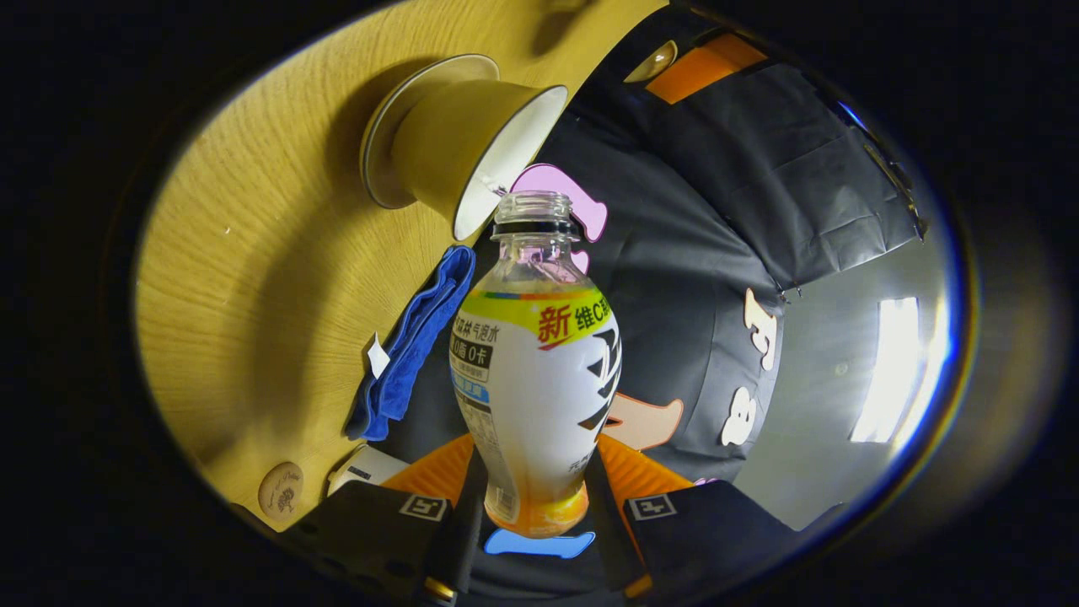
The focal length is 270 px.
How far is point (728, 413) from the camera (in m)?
0.760
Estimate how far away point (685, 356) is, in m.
0.735
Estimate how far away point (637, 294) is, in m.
0.785
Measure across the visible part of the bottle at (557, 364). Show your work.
True span ≈ 5.6 cm
Endpoints: (450, 364), (620, 364)
Span in pixels = 620 − 450 = 170 px
